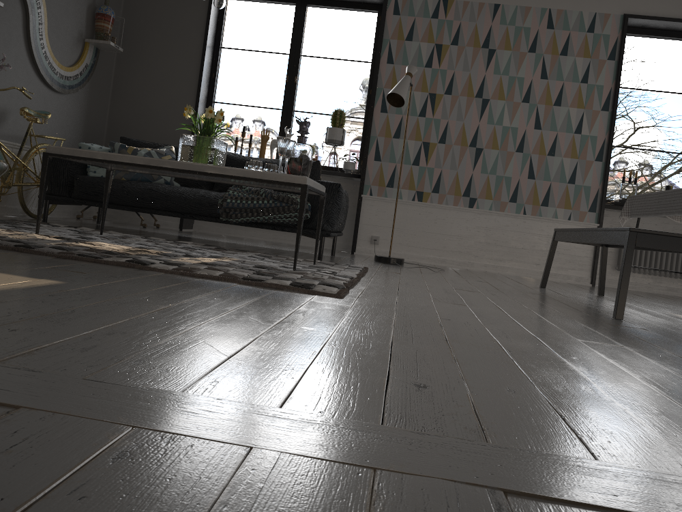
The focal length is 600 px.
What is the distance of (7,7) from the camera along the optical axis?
4.53 m

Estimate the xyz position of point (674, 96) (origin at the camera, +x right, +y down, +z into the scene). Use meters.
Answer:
(19.51, -9.30, 34.69)

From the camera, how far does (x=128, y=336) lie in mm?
1292

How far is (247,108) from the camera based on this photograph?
37428 millimetres

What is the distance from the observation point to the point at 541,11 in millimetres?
5738

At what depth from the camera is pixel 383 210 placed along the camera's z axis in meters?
5.98

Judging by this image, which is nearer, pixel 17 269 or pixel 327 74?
pixel 17 269

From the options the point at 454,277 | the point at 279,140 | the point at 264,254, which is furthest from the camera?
the point at 454,277

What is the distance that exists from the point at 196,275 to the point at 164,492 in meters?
1.88

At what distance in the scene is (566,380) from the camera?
1422mm

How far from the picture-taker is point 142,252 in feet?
9.93

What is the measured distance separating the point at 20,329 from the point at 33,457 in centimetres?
64

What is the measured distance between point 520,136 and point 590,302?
8.18ft

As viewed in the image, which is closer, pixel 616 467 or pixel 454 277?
pixel 616 467

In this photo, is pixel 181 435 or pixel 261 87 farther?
pixel 261 87

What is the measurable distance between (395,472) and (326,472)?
9 cm

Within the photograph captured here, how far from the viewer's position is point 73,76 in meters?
5.47

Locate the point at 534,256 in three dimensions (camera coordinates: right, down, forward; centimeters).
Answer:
(187, 0, 584)

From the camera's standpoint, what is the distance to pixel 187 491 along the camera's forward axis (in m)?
0.65

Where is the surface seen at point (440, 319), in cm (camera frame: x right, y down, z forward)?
(35, 22, 218)

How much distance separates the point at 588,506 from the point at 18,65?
5.28 meters

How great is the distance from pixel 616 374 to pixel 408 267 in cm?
326

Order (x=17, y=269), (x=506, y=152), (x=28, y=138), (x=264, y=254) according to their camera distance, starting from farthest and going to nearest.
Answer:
(x=506, y=152) > (x=28, y=138) > (x=264, y=254) > (x=17, y=269)
